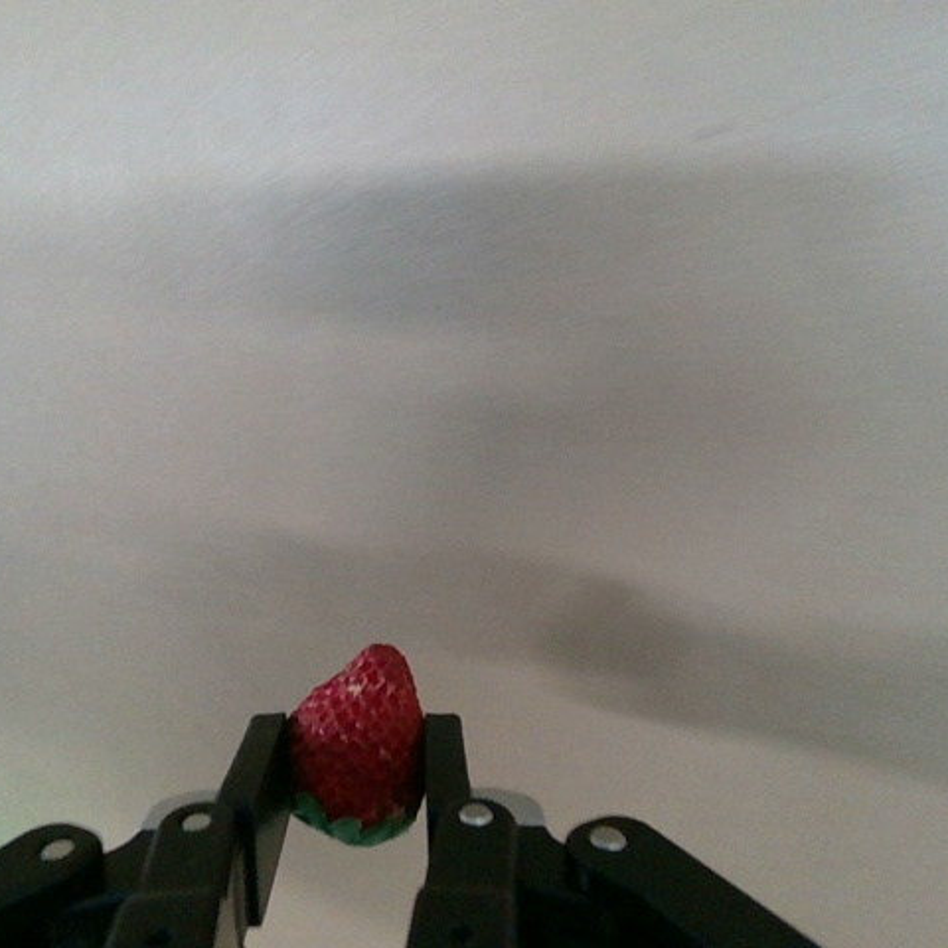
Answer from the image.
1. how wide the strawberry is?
~2.5 cm
